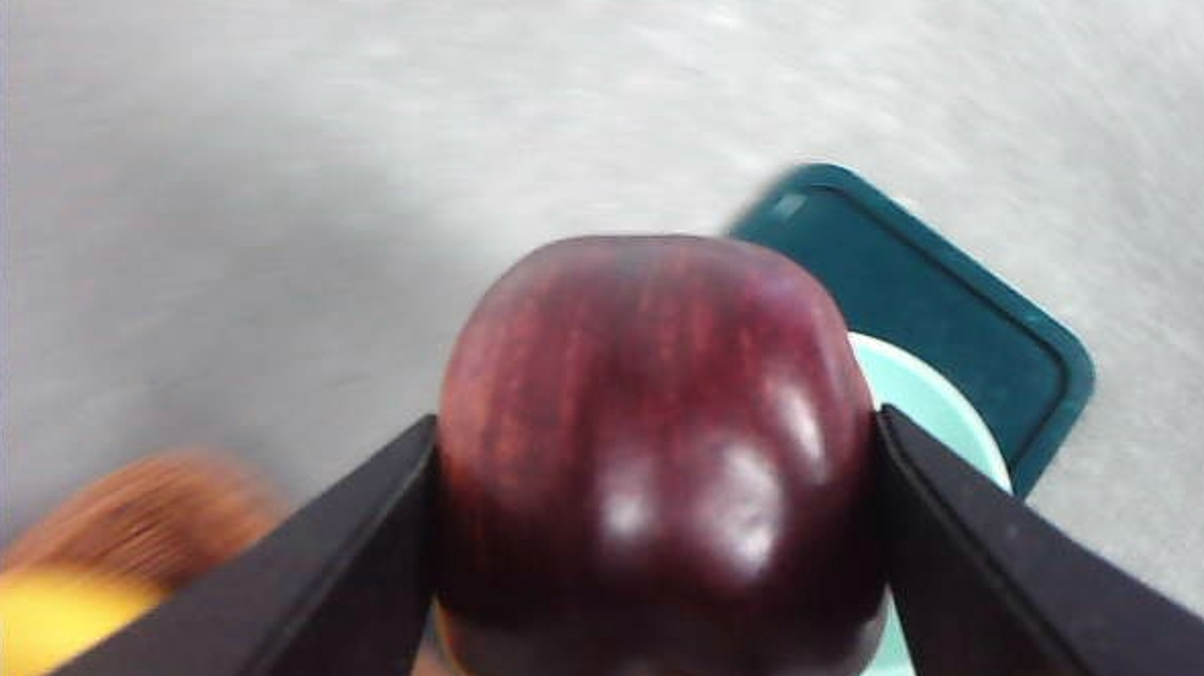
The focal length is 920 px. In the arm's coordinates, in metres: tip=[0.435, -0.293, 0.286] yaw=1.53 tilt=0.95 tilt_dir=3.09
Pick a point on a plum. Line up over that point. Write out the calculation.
Plum: at (659, 469)
Where the gripper would land: (670, 437)
Error right in the image ≈ -0.001 m
Error up in the image ≈ -0.013 m
Image right, in the arm's axes = (cos(yaw), sin(yaw)) = (cos(1.53), sin(1.53)) = (0.041, 0.999)
Image up, in the arm's axes = (-sin(yaw), cos(yaw)) = (-0.999, 0.041)
Move = error right * image right + error up * image up = -0.001 * (0.041, 0.999) + (-0.013) * (-0.999, 0.041) = (0.013, -0.002) m
Target = tip + move = (0.435, -0.293) + (0.013, -0.002) = (0.448, -0.295) m
Length of the move = sqrt(0.013^2 + (-0.002)^2) = 0.013 m
Lined up before moving (within 0.02 m)? 0.013 < 0.02, so yes
